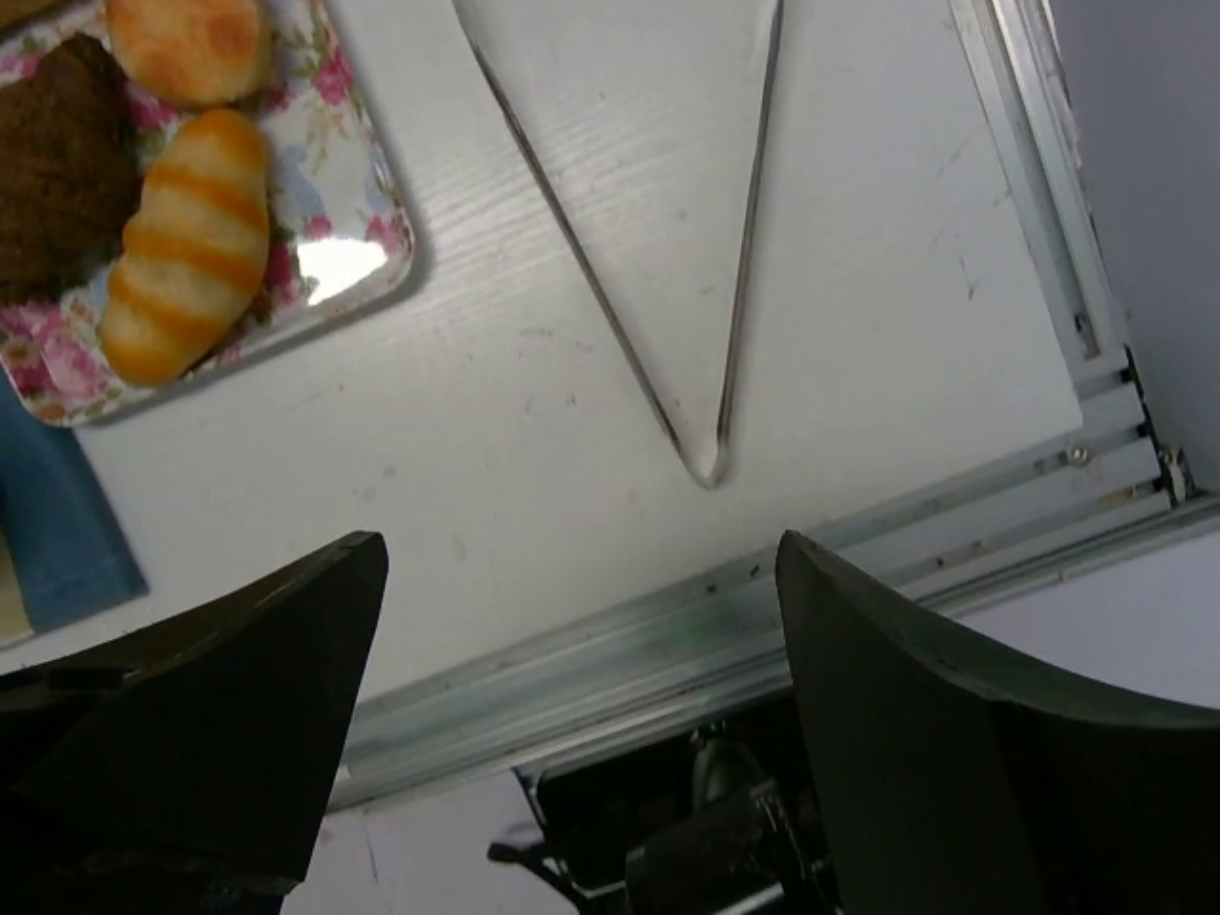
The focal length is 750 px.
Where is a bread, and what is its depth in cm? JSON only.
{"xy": [187, 271], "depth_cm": 32.1}
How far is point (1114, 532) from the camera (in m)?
0.38
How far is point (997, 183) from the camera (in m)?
0.34
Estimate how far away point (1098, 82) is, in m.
0.34
